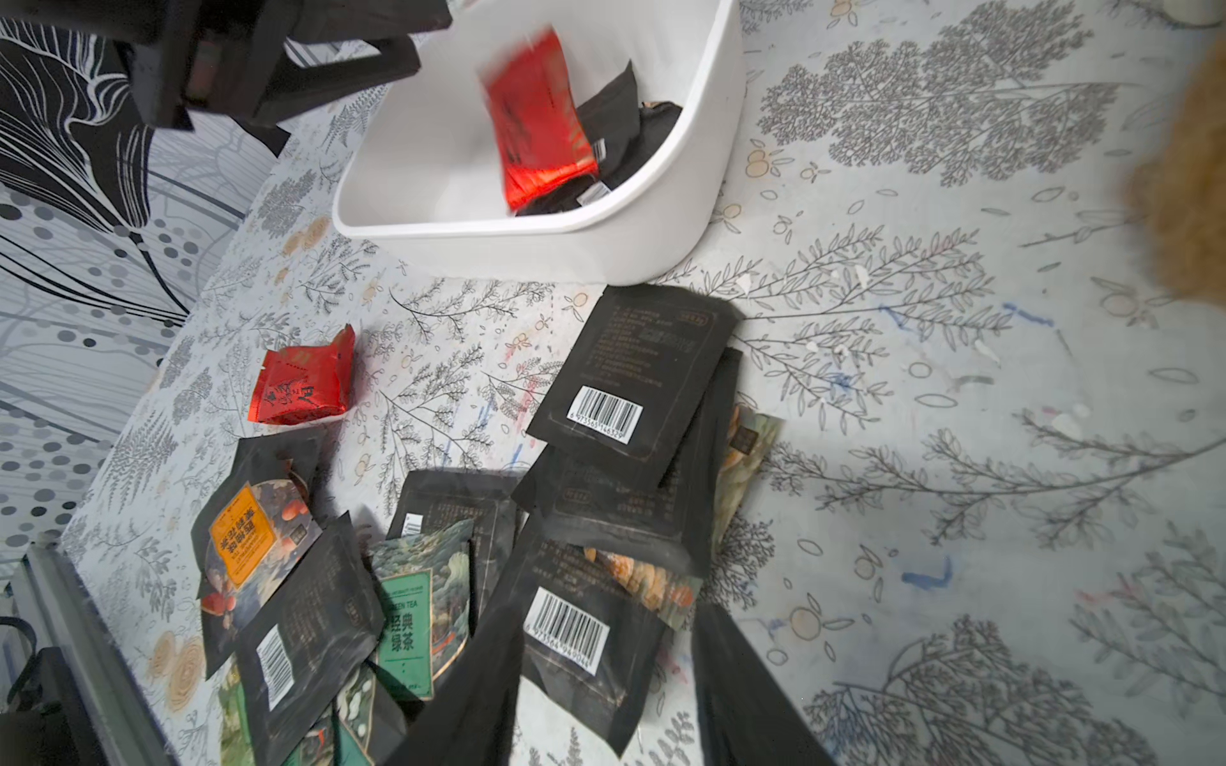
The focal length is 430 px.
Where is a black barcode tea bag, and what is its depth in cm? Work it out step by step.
Pixel: (570, 637)
Opposite edges: (504, 573), (647, 691)
Span in the image = sqrt((647 - 504)**2 + (691 - 573)**2) = 185 px
True span ~ 7.4 cm
Distance = focal length * true span / span in the image = 430 * 7.4 / 185 = 17.2 cm
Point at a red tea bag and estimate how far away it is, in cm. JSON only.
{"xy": [537, 126], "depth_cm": 26.4}
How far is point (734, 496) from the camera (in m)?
0.159
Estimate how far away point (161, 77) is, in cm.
16.2
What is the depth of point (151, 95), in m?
0.166
